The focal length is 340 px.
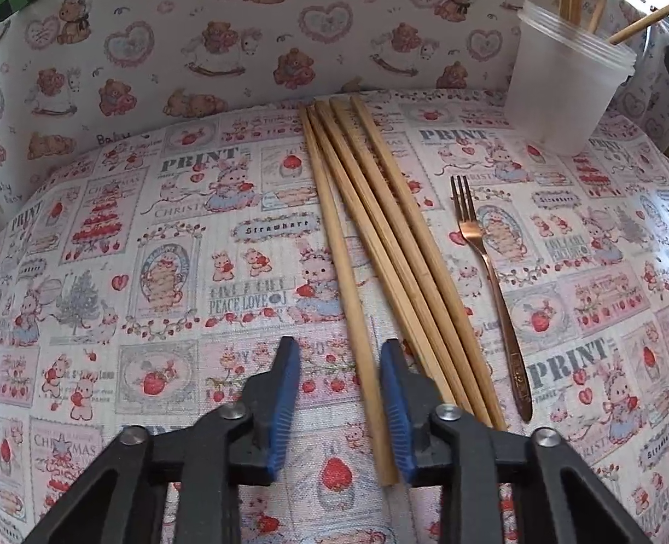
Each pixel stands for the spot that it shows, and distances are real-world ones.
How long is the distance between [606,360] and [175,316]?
0.693ft

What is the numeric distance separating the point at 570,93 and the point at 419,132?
116mm

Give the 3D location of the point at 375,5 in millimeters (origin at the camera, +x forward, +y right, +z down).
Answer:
(174, 28, -180)

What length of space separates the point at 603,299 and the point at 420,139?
154 mm

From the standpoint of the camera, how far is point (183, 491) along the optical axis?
0.170ft

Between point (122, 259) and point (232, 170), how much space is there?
3.30 inches

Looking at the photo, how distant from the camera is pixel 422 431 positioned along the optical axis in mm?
75

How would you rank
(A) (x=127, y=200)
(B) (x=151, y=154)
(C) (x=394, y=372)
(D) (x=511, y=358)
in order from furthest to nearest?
(B) (x=151, y=154)
(A) (x=127, y=200)
(D) (x=511, y=358)
(C) (x=394, y=372)

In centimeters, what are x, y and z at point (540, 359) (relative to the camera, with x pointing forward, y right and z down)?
(12.8, 9.3, 4.0)

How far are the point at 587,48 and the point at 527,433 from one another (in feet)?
0.721

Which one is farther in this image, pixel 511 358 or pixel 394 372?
pixel 511 358

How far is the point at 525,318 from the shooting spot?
0.457ft

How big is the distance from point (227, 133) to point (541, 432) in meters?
0.236

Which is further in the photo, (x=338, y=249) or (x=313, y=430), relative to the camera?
(x=338, y=249)

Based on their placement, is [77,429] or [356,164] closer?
[77,429]

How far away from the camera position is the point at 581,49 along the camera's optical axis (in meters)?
0.130

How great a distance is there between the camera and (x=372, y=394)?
12.0cm

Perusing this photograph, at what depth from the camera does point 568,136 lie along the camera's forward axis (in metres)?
0.194

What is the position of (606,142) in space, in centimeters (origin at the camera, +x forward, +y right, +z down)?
(22.9, 26.6, -12.3)

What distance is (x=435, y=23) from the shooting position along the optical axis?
0.618 feet

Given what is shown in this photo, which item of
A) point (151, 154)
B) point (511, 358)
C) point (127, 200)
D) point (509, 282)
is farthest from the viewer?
point (151, 154)

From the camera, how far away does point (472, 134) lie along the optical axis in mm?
214

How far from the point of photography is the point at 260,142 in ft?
0.673
